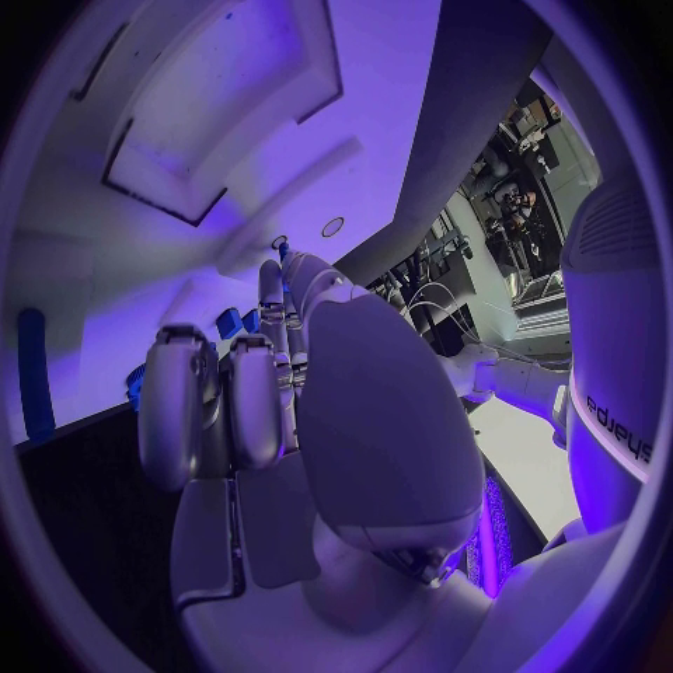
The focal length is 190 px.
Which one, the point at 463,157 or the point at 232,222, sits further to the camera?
the point at 463,157

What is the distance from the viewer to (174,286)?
93mm

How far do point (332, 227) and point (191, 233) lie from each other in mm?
111

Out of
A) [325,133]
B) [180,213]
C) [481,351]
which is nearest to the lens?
[180,213]

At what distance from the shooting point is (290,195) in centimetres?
9.3

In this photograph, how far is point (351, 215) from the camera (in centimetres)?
15.4

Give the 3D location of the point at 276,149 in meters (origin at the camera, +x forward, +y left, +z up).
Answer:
(0.064, 0.023, 0.064)

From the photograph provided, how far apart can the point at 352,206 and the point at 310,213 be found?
0.045m

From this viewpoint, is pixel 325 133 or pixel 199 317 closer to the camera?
pixel 325 133

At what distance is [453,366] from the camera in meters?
0.382

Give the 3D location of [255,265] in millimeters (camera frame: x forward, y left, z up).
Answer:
(133, 57, 42)

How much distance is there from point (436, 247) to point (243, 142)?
62.96 inches

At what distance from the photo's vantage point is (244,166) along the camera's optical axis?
61 millimetres

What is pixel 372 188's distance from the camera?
13.6 centimetres

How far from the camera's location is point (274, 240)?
11.9 cm

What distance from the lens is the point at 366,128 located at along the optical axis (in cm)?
7.9

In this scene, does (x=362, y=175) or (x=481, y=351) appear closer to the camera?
(x=362, y=175)

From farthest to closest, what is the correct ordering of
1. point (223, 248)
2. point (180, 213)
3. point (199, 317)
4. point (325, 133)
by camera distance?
point (199, 317), point (223, 248), point (325, 133), point (180, 213)

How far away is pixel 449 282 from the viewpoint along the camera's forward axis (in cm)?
137.1

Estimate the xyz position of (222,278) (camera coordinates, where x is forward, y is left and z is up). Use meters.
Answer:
(0.121, 0.078, 0.033)

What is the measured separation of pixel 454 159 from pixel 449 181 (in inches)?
2.30

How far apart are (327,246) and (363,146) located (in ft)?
0.308

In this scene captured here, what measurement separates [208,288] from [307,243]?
3.27 inches
